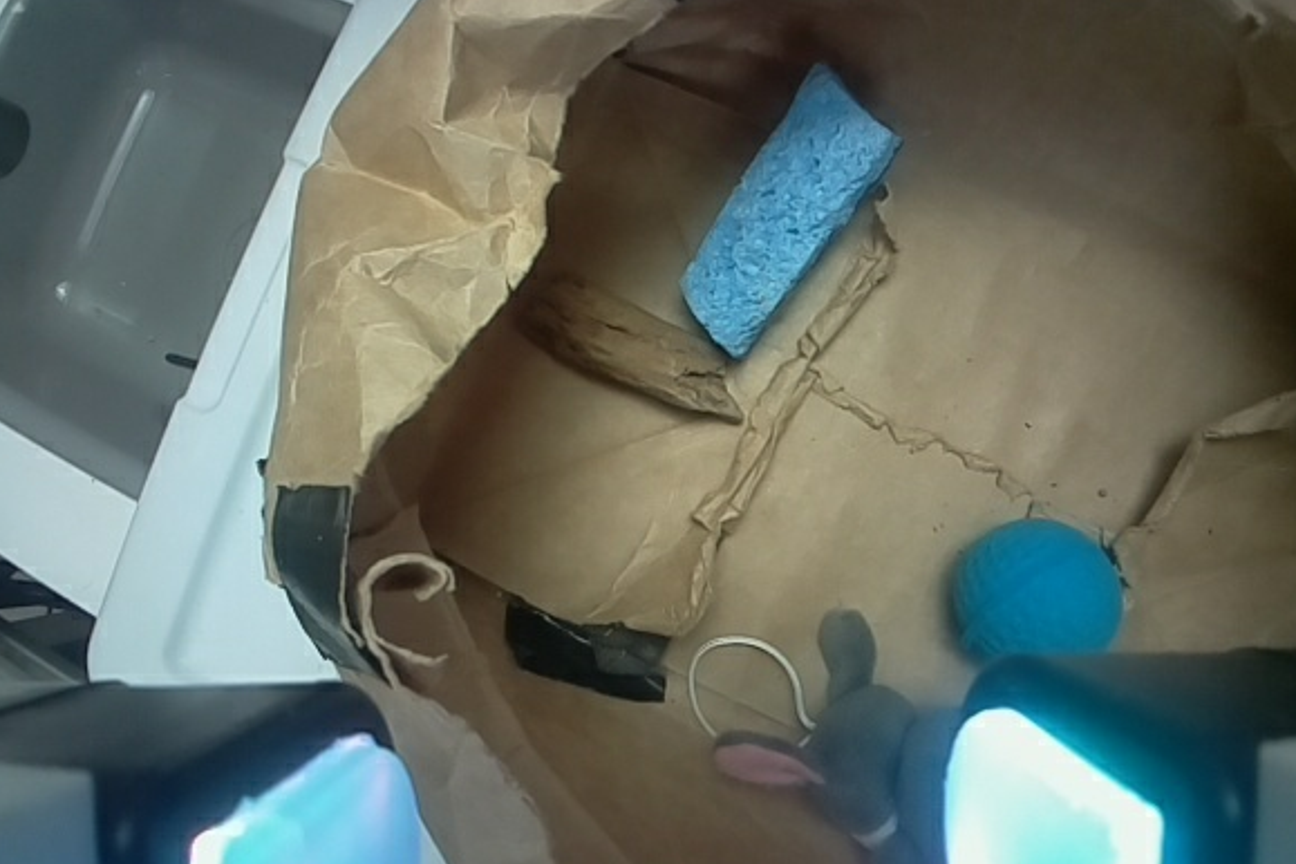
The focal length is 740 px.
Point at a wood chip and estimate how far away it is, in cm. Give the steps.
Position in the image: (627, 345)
Edge pixels: (525, 296), (740, 407)
Size in pixels = √((740 − 525)² + (407 − 296)²) = 242 px
Physical size ≈ 6.8 cm
Depth = focal length × physical size / size in pixels = 740 × 6.8 / 242 = 20.8 cm
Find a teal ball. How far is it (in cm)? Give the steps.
Position in the image: (1037, 589)
Edge pixels: (950, 596), (1122, 579)
Size in pixels = √((1122 − 950)² + (596 − 579)²) = 173 px
Physical size ≈ 4.2 cm
Depth = focal length × physical size / size in pixels = 740 × 4.2 / 173 = 18.0 cm
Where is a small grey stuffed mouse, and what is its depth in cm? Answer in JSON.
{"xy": [849, 739], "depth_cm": 18.9}
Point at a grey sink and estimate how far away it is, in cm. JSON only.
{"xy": [121, 168], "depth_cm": 31.7}
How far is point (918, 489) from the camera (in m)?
0.210
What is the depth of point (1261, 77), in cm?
13.8
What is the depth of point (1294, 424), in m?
0.192
